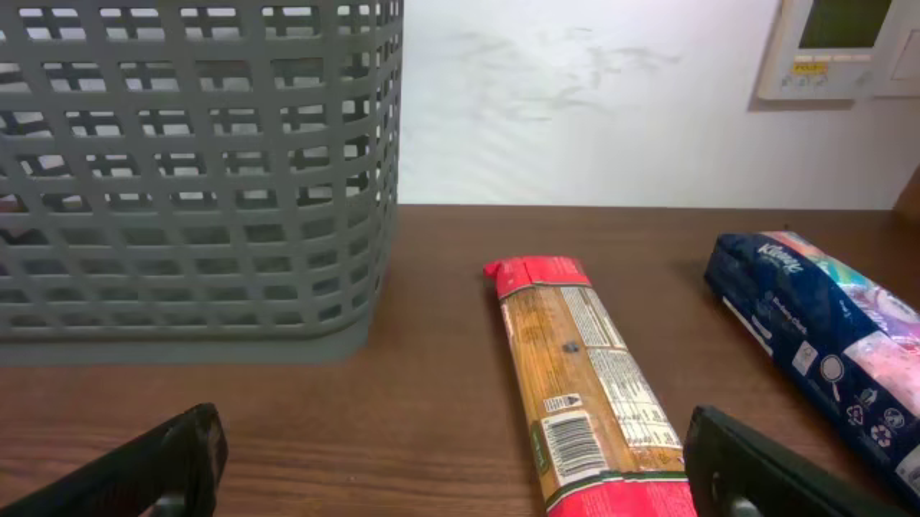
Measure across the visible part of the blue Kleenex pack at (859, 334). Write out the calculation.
True size ≈ 8.7 cm
Opposite edges: (801, 389), (898, 299)
Size in pixels = √((898 - 801)² + (389 - 299)²) = 132 px
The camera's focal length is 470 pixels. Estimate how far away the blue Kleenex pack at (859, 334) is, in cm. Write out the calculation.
Depth = focal length · true size / size in pixels = 470 · 8.7 / 132 = 31.0 cm
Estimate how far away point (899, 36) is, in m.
0.515
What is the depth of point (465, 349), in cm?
37.2
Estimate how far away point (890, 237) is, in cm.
54.6
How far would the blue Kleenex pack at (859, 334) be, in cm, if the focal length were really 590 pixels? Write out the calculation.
Depth = focal length · true size / size in pixels = 590 · 8.7 / 132 = 38.9 cm
